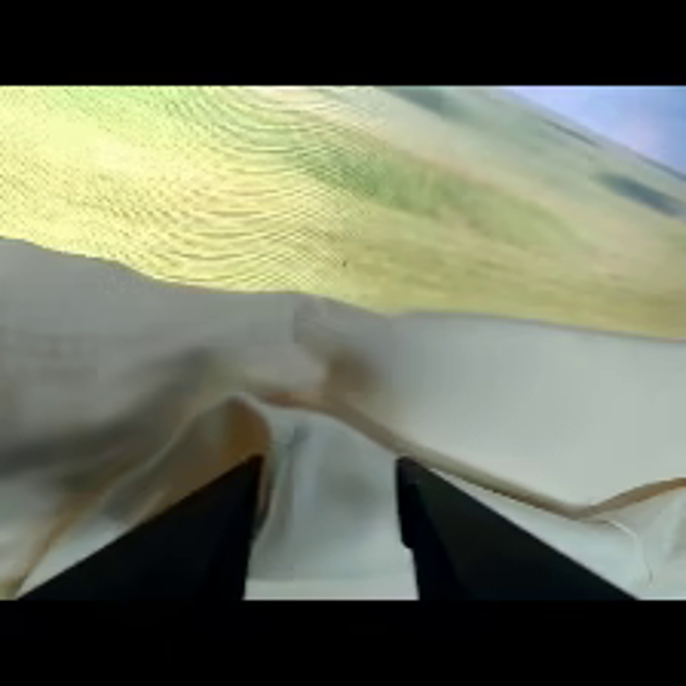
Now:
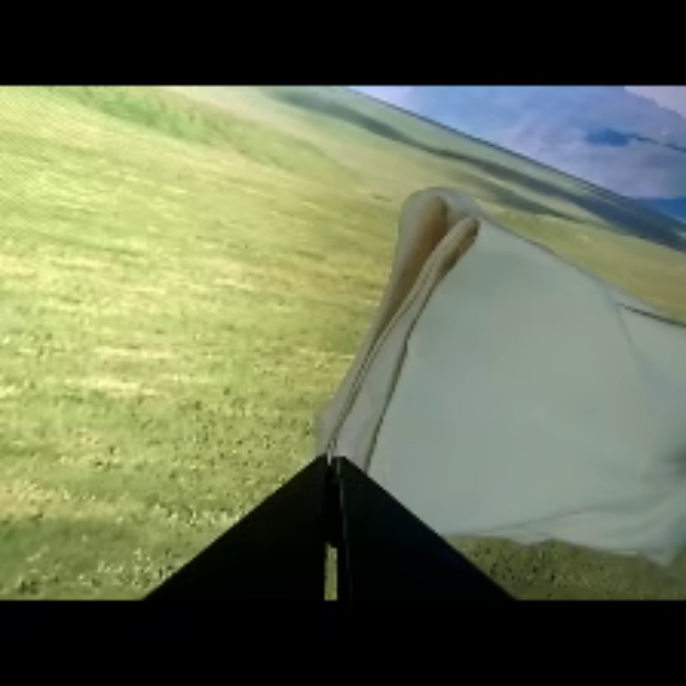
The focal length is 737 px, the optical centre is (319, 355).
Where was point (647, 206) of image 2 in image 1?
out of view
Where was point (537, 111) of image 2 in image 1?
out of view
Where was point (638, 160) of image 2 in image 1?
out of view
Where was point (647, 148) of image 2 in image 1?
out of view
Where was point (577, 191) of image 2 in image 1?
out of view
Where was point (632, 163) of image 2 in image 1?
out of view
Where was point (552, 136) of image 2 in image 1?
out of view
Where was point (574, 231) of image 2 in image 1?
out of view
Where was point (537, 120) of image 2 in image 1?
out of view
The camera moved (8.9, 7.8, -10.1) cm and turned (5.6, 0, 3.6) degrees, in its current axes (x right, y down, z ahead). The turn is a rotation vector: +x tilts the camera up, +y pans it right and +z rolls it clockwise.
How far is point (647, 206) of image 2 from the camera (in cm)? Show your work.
Same point in image 1: out of view, so can't triangulate
Estimated depth: about 51.3 cm
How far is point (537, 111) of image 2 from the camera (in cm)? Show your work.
Same point in image 1: out of view, so can't triangulate
Estimated depth: about 44.9 cm
